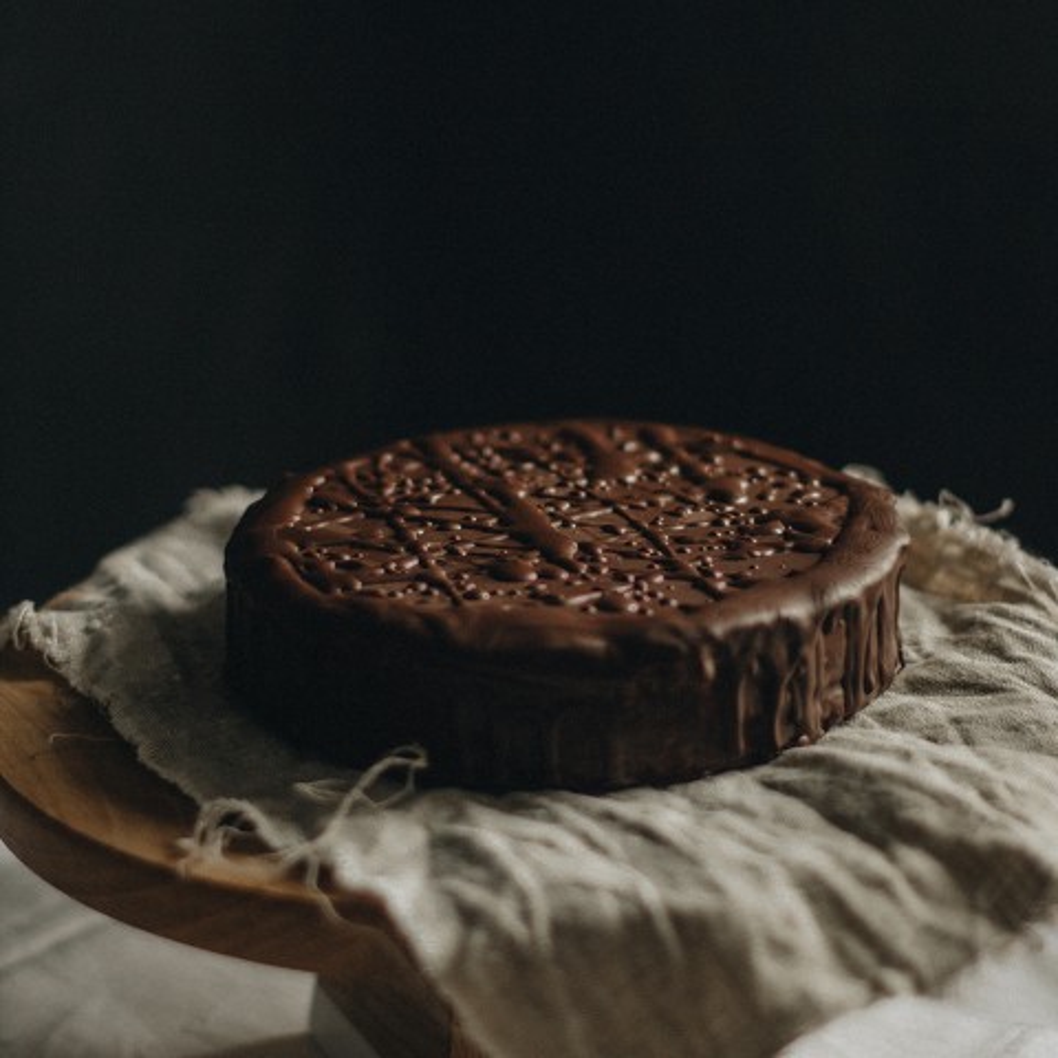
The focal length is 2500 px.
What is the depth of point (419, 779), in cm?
71.7
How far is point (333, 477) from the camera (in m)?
0.84
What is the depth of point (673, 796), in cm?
70.8
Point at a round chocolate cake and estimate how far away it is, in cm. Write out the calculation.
Location: (563, 600)
Endpoints: (232, 613), (893, 594)
Span in pixels = √((893 - 232)² + (613 - 594)²) = 661 px
True span ≈ 19.5 cm
Distance from the camera = focal length × true span / span in pixels = 2500 × 19.5 / 661 = 73.8 cm
